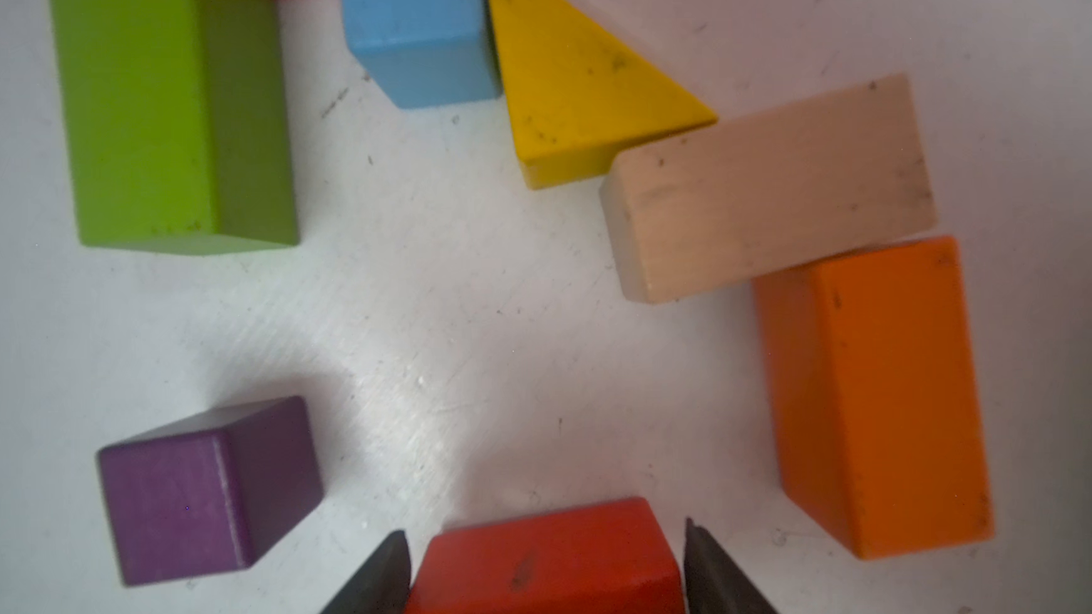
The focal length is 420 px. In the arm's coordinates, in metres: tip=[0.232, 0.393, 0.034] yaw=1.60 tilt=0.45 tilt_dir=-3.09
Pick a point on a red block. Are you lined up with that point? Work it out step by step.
Red block: pixel (542, 594)
Spot straight below the gripper: (555, 553)
Offset right in the image ≈ -0.002 m
Offset up in the image ≈ 0.001 m
Image right, in the arm's axes = (cos(yaw), sin(yaw)) = (cos(1.60), sin(1.60)) = (-0.029, 1.000)
Image up, in the arm's axes = (-sin(yaw), cos(yaw)) = (-1.000, -0.029)
Move = offset right × image right + offset up × image up = -0.002 × (-0.029, 1.000) + 0.001 × (-1.000, -0.029) = (-0.001, -0.002) m
New position = tip + move = (0.232, 0.393) + (-0.001, -0.002) = (0.231, 0.391) m
Distance to move = √((-0.001)² + (-0.002)²) = 0.002 m
Lined up (within 0.02 m)? 0.002 < 0.02, so yes
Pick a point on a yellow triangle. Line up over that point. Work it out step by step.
Yellow triangle: pixel (575, 68)
Spot straight below the gripper: (555, 553)
Offset right in the image ≈ 0.003 m
Offset up in the image ≈ 0.098 m
Image right, in the arm's axes = (cos(yaw), sin(yaw)) = (cos(1.60), sin(1.60)) = (-0.029, 1.000)
Image up, in the arm's axes = (-sin(yaw), cos(yaw)) = (-1.000, -0.029)
Move = offset right × image right + offset up × image up = 0.003 × (-0.029, 1.000) + 0.098 × (-1.000, -0.029) = (-0.098, 0.000) m
New position = tip + move = (0.232, 0.393) + (-0.098, 0.000) = (0.134, 0.393) m
Distance to move = √((-0.098)² + 0.000²) = 0.098 m
Already lined up (within 0.02 m)? 0.098 ≥ 0.02, so no
